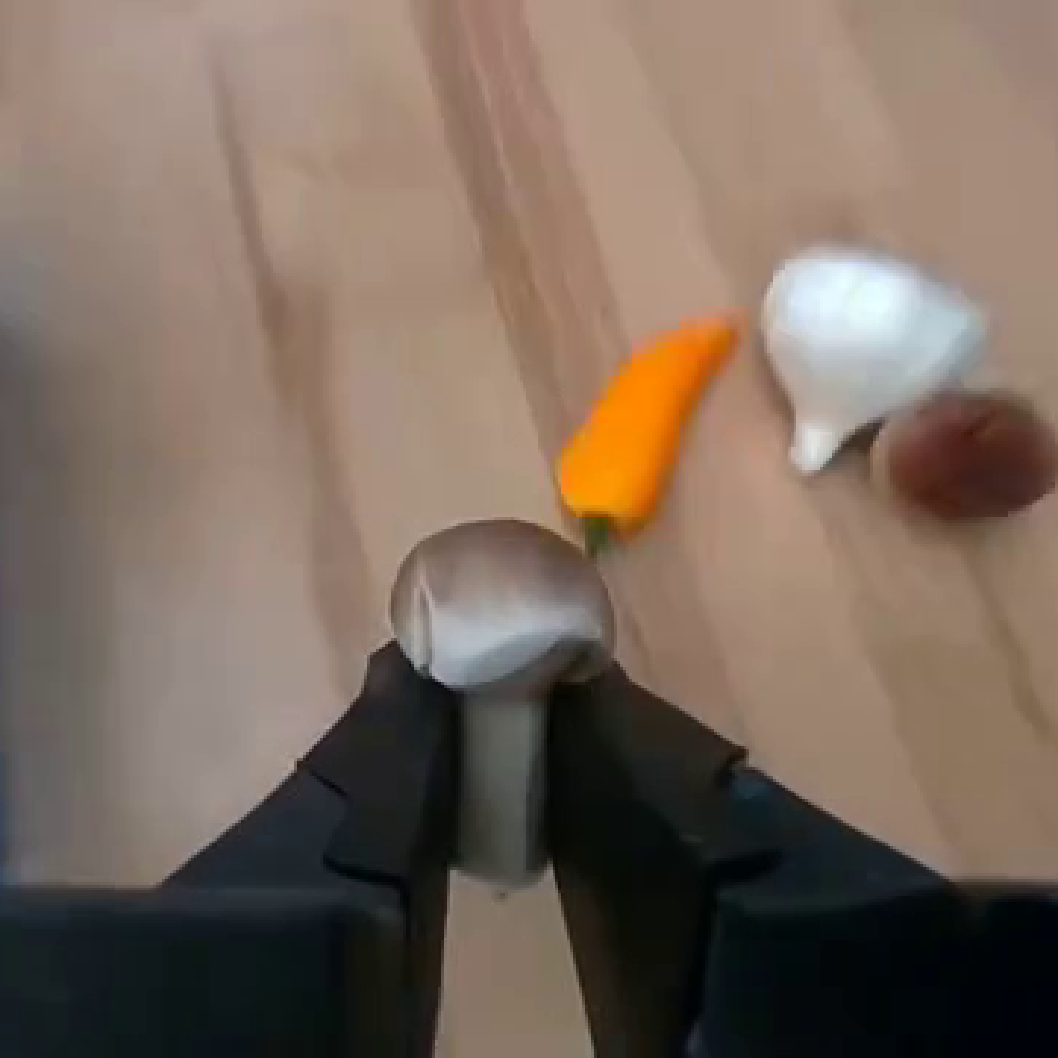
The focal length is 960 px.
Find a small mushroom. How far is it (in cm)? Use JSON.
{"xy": [498, 592], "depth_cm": 8.3}
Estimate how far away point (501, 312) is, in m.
0.19
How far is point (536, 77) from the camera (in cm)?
21.0
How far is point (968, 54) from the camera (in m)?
0.21
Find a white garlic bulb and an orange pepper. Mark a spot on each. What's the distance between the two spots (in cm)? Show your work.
White garlic bulb: at (871, 327), depth: about 15.6 cm
Orange pepper: at (621, 451), depth: about 16.9 cm
Offset across the image: about 4.3 cm
Depth offset = 16.9 - 15.6 = 1.3 cm
Straight-line distance = sqrt(offset across the image^2 + depth offset^2) = sqrt(4.3^2 + 1.3^2) = 4.5 cm
